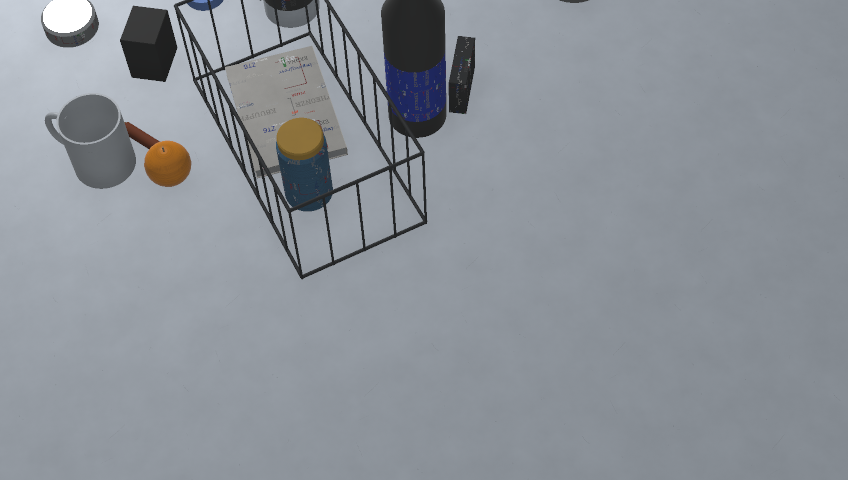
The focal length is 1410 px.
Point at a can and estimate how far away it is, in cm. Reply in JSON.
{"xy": [69, 22], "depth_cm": 219.9}
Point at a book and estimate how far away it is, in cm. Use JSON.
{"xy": [281, 100], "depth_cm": 212.8}
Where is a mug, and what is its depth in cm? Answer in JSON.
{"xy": [92, 125], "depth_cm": 208.4}
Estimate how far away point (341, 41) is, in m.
2.211
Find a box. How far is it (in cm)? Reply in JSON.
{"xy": [461, 75], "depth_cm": 207.7}
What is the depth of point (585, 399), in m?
1.876
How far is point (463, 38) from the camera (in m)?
2.114
